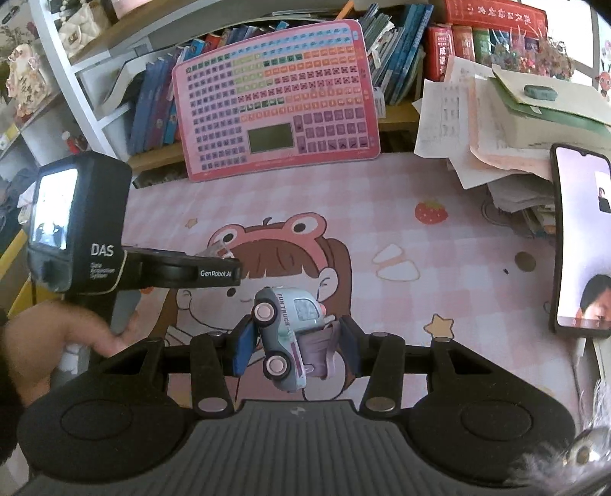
### From where the camera stands, is the spot at pixel column 319, row 345 or the spot at pixel column 459, row 62 closer? Answer in JSON.
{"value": "spot at pixel column 319, row 345"}

### I'm wondering how far the spot at pixel column 459, row 62 is from the spot at pixel column 287, row 248. (Unit: millimetres) Answer in JSON.
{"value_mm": 399}

### Please verify whether the lens is less than 500 millimeters from the spot at pixel column 325, row 144. Answer in JSON.
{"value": true}

### The spot at pixel column 162, row 82 or the spot at pixel column 444, row 211, which one's closer? Answer in JSON.
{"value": "spot at pixel column 444, row 211"}

### What is the distance between the camera and the spot at pixel column 287, row 248 (millimetres)? Answer in JSON.
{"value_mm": 297}

### Camera distance of the spot at pixel column 232, row 306 (millimetres)? Answer in JSON.
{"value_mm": 261}

### what is distance between the spot at pixel column 325, row 144 and the spot at pixel column 319, row 345
(Unit: millimetres) Answer in JSON.
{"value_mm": 324}

